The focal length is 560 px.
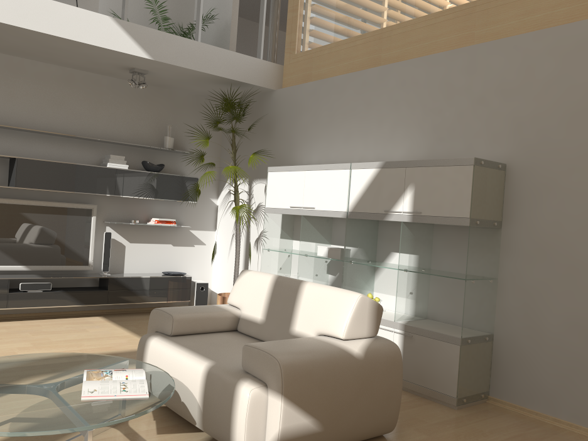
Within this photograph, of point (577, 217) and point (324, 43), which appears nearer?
point (577, 217)

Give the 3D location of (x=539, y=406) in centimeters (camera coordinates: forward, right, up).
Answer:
(383, 168, -127)

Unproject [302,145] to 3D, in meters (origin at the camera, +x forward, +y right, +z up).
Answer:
(5.96, 0.09, 0.80)

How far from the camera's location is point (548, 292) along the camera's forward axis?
151 inches

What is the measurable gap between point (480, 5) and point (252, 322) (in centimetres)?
307

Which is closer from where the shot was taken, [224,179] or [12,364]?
[12,364]

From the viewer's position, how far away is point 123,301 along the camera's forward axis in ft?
20.4

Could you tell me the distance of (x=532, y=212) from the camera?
394cm

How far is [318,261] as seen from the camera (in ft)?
17.8

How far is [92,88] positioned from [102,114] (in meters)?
0.30

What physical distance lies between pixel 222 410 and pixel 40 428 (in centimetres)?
93

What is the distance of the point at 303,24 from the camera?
6227 millimetres

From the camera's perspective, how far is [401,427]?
3464mm

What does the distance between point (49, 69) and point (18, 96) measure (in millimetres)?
446

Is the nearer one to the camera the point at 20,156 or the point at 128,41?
the point at 128,41

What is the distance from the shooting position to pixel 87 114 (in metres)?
6.16

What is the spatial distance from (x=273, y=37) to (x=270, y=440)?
5049mm

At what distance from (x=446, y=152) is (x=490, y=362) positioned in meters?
1.66

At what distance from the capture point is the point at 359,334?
3.21m

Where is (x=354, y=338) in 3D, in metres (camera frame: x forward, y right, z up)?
(3.19, 0.35, -0.67)

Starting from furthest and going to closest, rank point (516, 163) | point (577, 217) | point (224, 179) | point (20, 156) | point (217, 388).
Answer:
point (224, 179) → point (20, 156) → point (516, 163) → point (577, 217) → point (217, 388)

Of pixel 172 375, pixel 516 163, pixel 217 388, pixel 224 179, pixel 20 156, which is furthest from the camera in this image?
pixel 224 179

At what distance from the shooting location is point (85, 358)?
3.15 m
